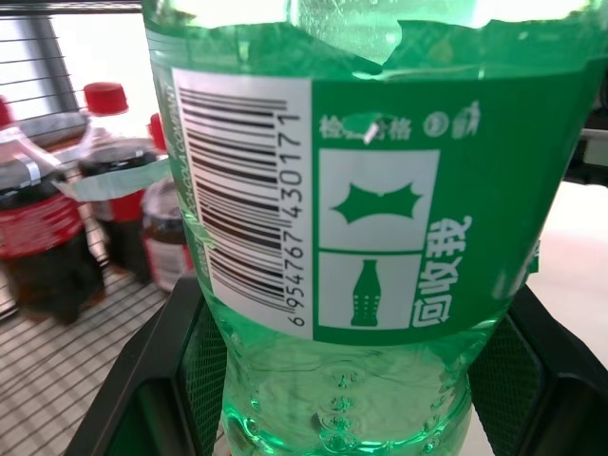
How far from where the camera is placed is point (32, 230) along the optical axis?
0.784 ft

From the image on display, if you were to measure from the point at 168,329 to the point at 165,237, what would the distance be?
0.157 m

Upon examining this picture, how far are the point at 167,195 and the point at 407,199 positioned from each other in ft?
0.610

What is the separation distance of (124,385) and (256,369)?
0.83 inches

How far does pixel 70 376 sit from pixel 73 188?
12.6 centimetres

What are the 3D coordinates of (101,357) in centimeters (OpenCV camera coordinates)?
(-14.2, 9.0, 26.1)

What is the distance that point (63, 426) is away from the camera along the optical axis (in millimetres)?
219

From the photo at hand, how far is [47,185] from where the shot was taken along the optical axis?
23.9cm

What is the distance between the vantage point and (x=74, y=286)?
27.1 centimetres

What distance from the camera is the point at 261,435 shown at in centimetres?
7.6

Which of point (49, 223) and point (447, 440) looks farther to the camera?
point (49, 223)

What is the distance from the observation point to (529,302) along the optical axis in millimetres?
69

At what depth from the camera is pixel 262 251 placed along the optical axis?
0.055 metres

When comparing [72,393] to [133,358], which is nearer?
[133,358]

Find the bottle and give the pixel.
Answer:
(380, 238)

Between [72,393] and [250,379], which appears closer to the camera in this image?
[250,379]

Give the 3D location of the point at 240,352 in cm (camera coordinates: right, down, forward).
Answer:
(-1.1, 2.2, 6.6)

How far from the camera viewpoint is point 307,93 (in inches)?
1.70
